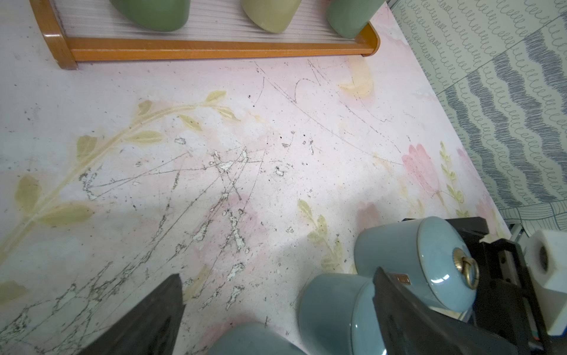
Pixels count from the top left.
From the end effector fingertips to the blue canister at x=420, y=250 it is 15.8 centimeters.
